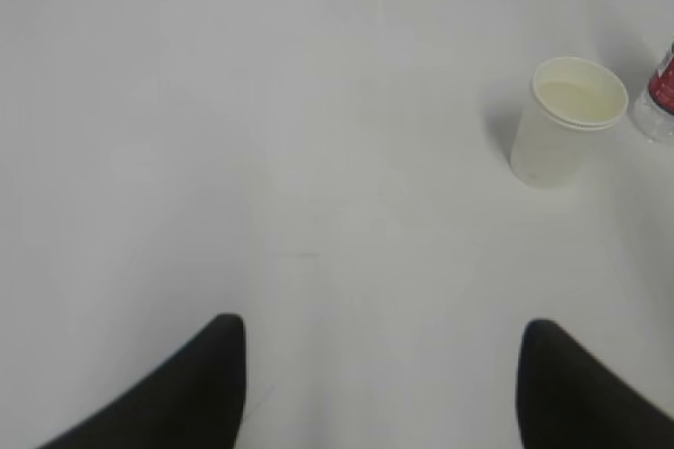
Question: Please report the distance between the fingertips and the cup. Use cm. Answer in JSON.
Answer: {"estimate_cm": 34}

